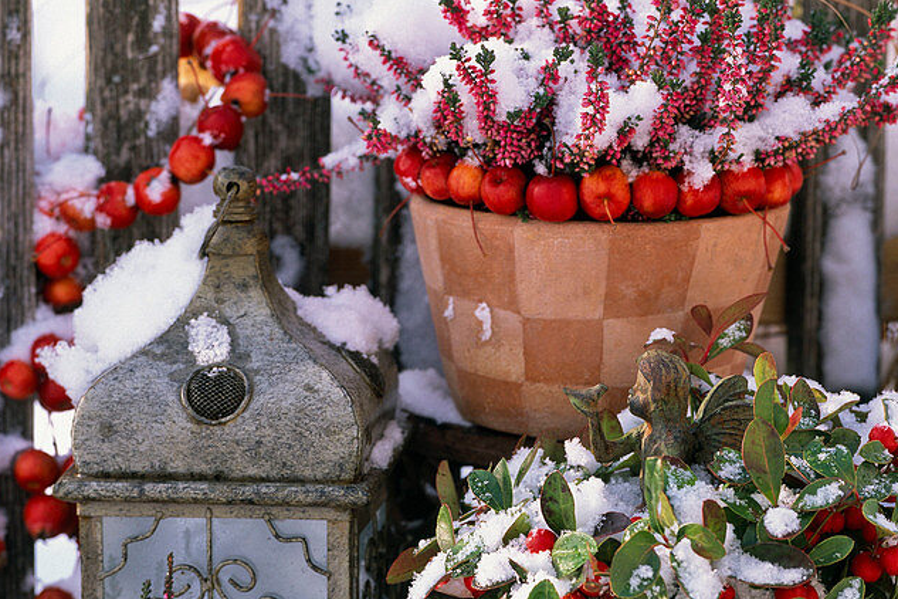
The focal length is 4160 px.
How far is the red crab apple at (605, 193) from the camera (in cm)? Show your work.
Opposite edges: (605, 165), (605, 221)
Physical size ≈ 3.7 cm
Size in pixels = 221 - 165 = 56 px
Depth = focal length · physical size / size in pixels = 4160 · 3.7 / 56 = 274.9 cm
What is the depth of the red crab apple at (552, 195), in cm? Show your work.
Opposite edges: (525, 198), (578, 198)
Physical size ≈ 3.5 cm
Size in pixels = 578 - 525 = 53 px
Depth = focal length · physical size / size in pixels = 4160 · 3.5 / 53 = 274.7 cm
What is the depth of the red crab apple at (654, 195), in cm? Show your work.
Opposite edges: (654, 170), (654, 219)
Physical size ≈ 3.2 cm
Size in pixels = 219 - 170 = 49 px
Depth = focal length · physical size / size in pixels = 4160 · 3.2 / 49 = 271.7 cm
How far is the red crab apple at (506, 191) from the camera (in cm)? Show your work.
Opposite edges: (503, 166), (503, 215)
Physical size ≈ 3.2 cm
Size in pixels = 215 - 166 = 49 px
Depth = focal length · physical size / size in pixels = 4160 · 3.2 / 49 = 271.7 cm
